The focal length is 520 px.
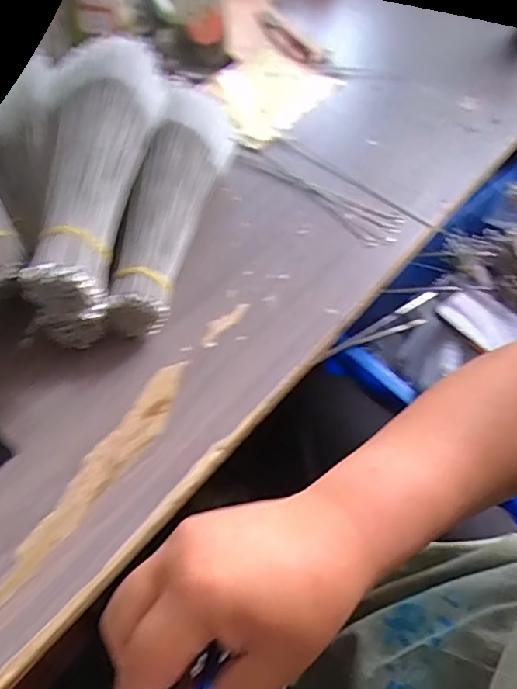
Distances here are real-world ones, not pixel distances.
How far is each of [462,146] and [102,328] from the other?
48.1 cm

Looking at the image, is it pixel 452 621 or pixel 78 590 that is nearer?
pixel 78 590

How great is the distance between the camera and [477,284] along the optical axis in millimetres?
581

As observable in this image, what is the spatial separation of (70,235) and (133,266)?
0.190 ft

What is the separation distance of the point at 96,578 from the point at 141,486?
58 millimetres

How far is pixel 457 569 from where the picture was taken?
394mm

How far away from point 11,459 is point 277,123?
44.4 cm

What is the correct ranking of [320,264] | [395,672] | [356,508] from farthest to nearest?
1. [320,264]
2. [395,672]
3. [356,508]

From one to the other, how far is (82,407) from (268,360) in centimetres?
14.0

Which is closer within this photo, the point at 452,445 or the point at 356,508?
the point at 356,508

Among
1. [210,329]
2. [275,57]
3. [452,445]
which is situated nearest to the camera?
[452,445]

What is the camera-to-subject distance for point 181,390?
37.5 centimetres

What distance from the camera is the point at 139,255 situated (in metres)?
0.399

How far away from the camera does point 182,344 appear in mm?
401

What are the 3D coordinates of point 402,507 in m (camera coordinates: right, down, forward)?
(0.069, 0.078, 0.245)

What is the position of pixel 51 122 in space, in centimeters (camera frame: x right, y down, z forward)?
(-16.6, -17.8, 41.4)

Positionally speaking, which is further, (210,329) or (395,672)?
(210,329)

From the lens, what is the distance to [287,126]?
22.30 inches

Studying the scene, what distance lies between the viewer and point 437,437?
27.8 centimetres

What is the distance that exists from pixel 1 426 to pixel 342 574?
24.9cm

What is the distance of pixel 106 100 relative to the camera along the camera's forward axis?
0.398 metres

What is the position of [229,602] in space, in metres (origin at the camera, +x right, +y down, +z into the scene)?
(-0.011, 0.100, 0.199)

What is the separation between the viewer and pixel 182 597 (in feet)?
0.653
